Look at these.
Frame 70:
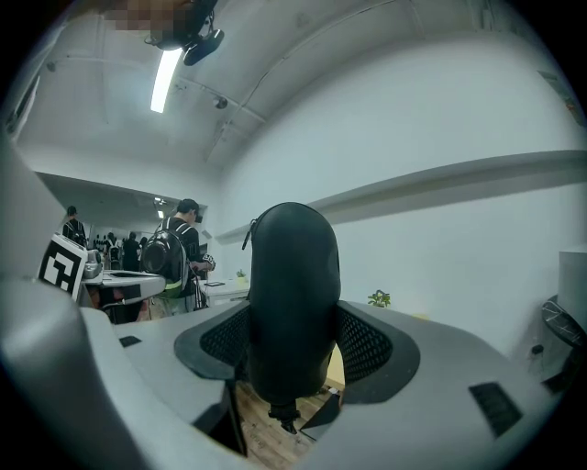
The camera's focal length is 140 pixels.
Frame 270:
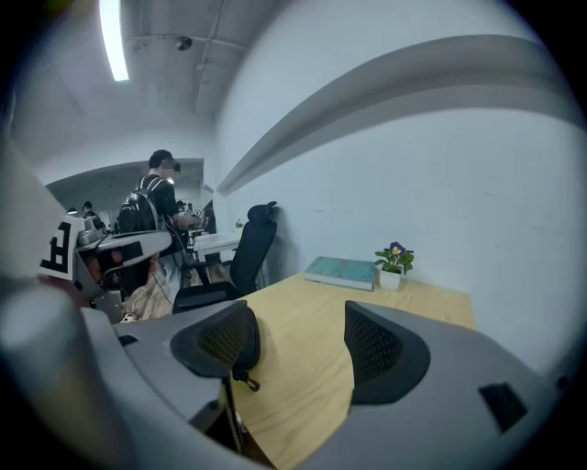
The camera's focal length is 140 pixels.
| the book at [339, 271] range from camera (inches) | 19.4 |
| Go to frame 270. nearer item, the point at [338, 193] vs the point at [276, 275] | point at [338, 193] |
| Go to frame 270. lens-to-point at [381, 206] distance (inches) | 19.2 |
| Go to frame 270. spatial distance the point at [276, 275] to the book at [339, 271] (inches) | 34.1 |
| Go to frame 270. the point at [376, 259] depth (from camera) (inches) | 21.0 |
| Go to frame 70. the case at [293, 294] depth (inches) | 3.8 |
